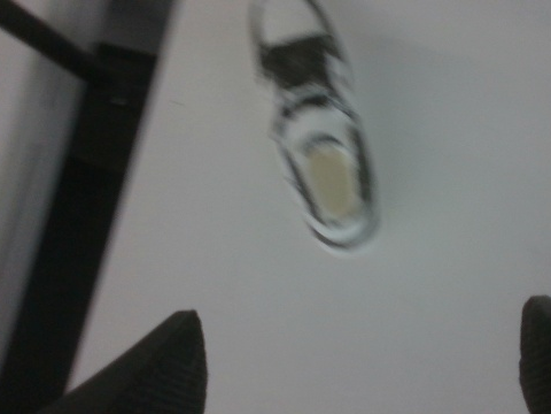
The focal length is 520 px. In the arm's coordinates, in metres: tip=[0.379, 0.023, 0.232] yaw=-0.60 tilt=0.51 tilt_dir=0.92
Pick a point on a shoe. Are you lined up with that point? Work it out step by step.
Shoe: pixel (323, 138)
Spot straight below the gripper: (353, 305)
Offset right in the image ~ -0.015 m
Offset up in the image ~ 0.094 m
Image right, in the arm's axes = (cos(yaw), sin(yaw)) = (cos(-0.60), sin(-0.60)) = (0.825, -0.565)
Image up, in the arm's axes = (-sin(yaw), cos(yaw)) = (0.565, 0.825)
Move = offset right * image right + offset up * image up = -0.015 * (0.825, -0.565) + 0.094 * (0.565, 0.825) = (0.041, 0.086) m
Target = tip + move = (0.379, 0.023) + (0.041, 0.086) = (0.420, 0.109) m
Length of the move = sqrt(0.041**2 + 0.086**2) = 0.095 m
Lined up (within 0.02 m)? 0.095 >= 0.02, so no
